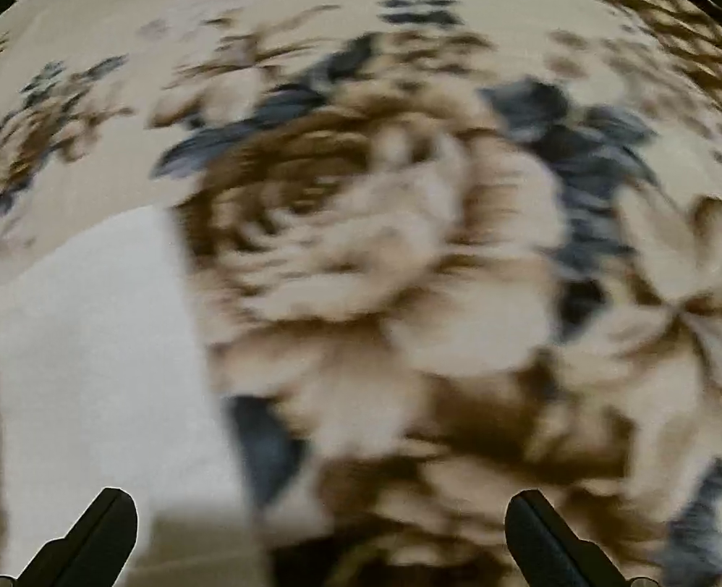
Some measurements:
camera to the point at (x=480, y=413) distance pls
(Unit: centimetres) It's about 17.0 cm away.
Tell me if the point at (x=336, y=260) is farther away than the point at (x=90, y=43). no
Find out if the point at (x=284, y=276) is farther than 30 cm from the camera no
Estimate the true distance between the point at (x=90, y=43) and the point at (x=284, y=276). (Unit: centimetres) Just about 36.1 cm.
Quick check: how far is the point at (x=336, y=260) from the point at (x=558, y=142)? (Unit: centimetres) They're about 13.6 cm apart.
